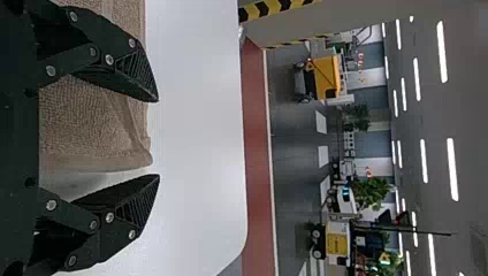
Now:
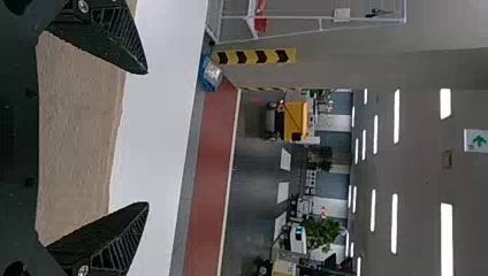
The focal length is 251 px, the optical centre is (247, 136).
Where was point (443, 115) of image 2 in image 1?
out of view
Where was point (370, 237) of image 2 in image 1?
[424, 188]
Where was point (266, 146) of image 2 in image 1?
[300, 111]
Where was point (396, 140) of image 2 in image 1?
[444, 79]
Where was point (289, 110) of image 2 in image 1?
[318, 67]
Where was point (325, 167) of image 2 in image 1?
[362, 126]
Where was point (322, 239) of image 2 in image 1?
[371, 198]
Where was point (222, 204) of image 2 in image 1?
[267, 171]
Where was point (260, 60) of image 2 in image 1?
[284, 7]
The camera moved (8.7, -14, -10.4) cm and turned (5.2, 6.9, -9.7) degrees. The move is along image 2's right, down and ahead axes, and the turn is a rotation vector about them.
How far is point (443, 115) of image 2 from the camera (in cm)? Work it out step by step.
Same point in image 1: out of view, so can't triangulate
Estimated depth ≈ 346.6 cm
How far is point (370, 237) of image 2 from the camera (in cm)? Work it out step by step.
Same point in image 1: (424, 188)
Lens distortion: small
Without the rotation = (424, 188) rotated by (-5.2, -6.9, 9.7) degrees = (374, 233)
Disparity in x = 374 - 370 = 4 px, too small to triangulate
Estimated depth ≈ 797.6 cm
